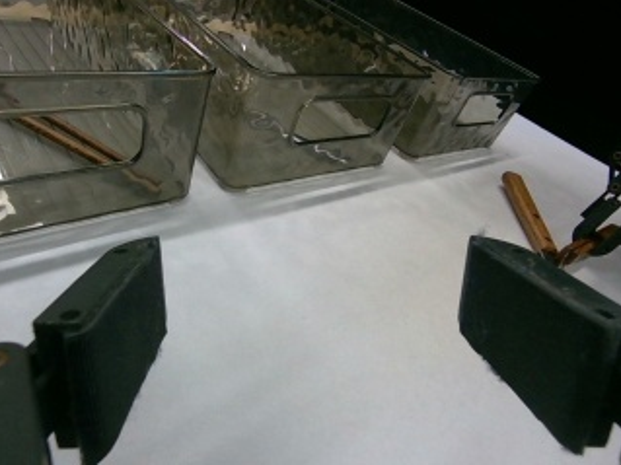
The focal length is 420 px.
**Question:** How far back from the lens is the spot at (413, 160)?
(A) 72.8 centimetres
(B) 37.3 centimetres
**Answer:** B

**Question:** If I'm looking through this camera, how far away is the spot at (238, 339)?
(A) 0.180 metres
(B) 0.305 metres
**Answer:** A

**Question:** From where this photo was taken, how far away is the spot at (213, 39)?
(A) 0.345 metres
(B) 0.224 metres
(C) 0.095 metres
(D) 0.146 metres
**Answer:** B

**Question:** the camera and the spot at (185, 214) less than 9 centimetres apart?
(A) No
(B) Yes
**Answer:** A

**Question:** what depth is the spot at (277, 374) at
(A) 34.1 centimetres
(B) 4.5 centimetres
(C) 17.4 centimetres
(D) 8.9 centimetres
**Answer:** C

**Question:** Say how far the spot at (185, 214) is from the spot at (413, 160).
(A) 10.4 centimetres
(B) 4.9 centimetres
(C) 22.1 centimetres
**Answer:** C

